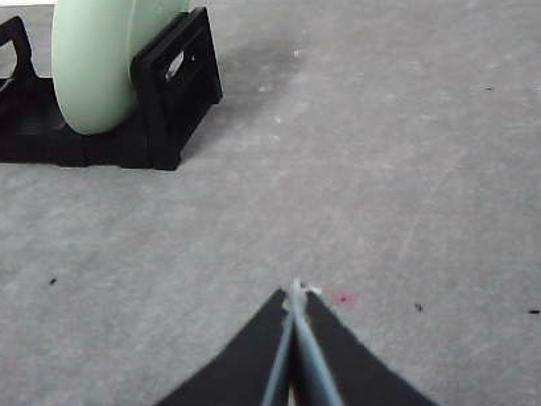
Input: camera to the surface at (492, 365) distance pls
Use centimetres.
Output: 25 cm from the camera.
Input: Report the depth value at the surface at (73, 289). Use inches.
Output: Roughly 13 in from the viewpoint.
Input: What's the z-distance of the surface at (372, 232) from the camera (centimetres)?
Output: The depth is 33 cm.
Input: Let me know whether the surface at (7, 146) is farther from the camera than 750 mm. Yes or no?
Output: no
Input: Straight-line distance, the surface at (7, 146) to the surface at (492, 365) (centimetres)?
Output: I get 36 cm.
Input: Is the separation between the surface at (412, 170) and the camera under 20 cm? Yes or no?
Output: no
